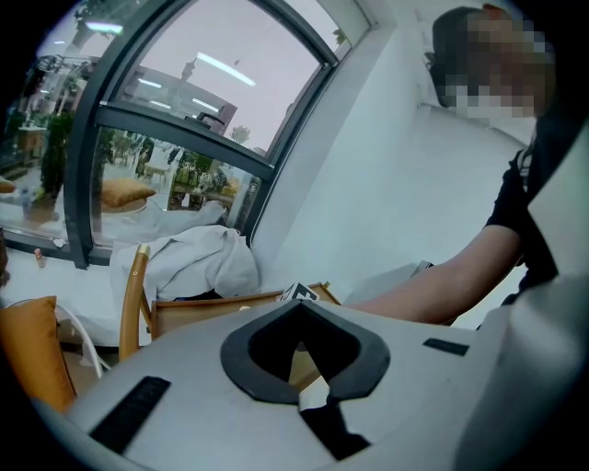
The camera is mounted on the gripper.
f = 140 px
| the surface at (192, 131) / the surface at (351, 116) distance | 0.66 m |
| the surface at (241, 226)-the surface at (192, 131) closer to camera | the surface at (192, 131) |
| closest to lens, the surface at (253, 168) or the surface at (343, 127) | the surface at (343, 127) |
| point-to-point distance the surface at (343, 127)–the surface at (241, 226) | 0.79 m |
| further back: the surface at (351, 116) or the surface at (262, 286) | the surface at (262, 286) |
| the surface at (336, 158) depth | 0.56 m |
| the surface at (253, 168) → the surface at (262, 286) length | 0.61 m |
